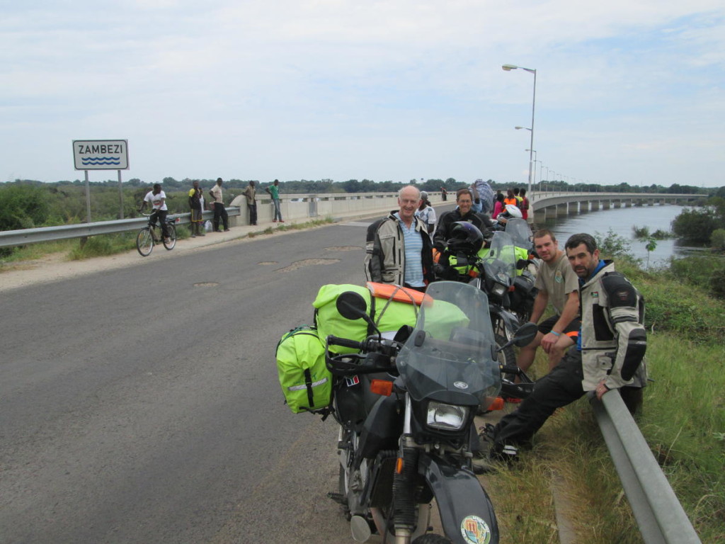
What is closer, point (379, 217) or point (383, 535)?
point (383, 535)

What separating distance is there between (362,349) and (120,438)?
271cm

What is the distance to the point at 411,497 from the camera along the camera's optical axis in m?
2.68

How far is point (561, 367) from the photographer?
167 inches

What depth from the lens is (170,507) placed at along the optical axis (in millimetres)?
3777

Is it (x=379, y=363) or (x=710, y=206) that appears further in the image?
(x=710, y=206)

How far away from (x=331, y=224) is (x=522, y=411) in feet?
73.5

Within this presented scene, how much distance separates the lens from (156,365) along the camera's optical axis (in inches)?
257

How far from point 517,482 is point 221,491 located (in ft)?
6.34

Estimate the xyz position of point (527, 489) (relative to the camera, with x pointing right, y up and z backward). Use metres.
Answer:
(1.05, -1.38, -3.85)

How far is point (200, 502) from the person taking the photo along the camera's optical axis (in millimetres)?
3852

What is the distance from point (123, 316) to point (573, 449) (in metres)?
6.63

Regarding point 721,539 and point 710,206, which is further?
point 710,206

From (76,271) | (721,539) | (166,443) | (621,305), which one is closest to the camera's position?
(721,539)

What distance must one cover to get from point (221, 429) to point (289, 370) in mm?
1998

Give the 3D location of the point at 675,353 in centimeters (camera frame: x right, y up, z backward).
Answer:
(363, -95, -707)

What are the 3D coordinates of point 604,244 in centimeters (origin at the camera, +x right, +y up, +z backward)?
(1078, 124, -2705)

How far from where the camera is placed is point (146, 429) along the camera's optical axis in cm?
493

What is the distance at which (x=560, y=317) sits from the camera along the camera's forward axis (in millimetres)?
5109

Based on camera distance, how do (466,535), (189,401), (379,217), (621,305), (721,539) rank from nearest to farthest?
(466,535) < (721,539) < (621,305) < (189,401) < (379,217)

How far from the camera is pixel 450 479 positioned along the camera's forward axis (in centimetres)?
250

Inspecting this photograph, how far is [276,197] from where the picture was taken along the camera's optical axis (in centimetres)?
2564

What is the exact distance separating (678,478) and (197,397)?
3973 millimetres
